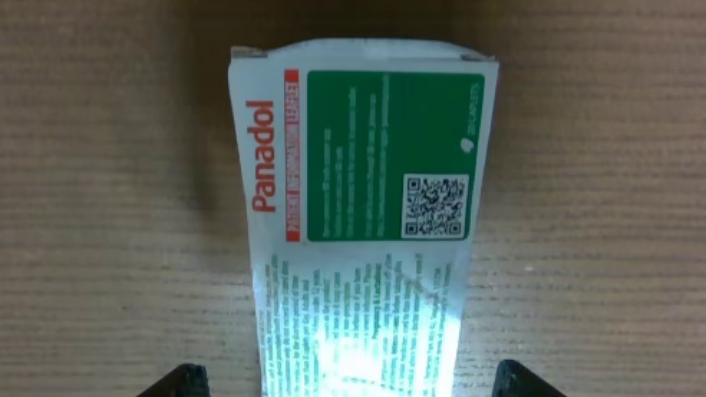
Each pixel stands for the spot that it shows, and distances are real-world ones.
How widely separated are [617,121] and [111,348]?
159mm

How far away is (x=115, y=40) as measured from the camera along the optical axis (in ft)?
0.38

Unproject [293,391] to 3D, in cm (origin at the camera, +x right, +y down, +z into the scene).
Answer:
(-1.4, 4.6, 10.8)

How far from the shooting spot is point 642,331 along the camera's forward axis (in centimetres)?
14.0

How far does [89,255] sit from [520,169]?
0.405ft

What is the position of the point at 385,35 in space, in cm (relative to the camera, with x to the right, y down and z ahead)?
(0.8, -4.0, 11.8)

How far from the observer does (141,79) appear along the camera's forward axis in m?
0.12

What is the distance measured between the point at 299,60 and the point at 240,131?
0.057 feet

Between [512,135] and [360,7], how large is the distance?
5.1cm

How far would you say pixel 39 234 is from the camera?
12.9cm

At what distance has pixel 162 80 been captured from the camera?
0.392ft

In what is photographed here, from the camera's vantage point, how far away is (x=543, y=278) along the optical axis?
0.14 m

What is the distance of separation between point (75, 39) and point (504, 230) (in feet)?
0.41

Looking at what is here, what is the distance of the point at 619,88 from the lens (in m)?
0.12

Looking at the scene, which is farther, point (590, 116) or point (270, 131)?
point (590, 116)

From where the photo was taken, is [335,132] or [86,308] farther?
[86,308]

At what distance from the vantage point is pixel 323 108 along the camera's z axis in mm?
90

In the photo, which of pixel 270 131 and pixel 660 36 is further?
pixel 660 36

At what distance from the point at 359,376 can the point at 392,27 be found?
85 millimetres

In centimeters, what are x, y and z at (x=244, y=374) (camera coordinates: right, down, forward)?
(-3.4, 5.5, 14.1)

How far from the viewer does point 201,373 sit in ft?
0.30
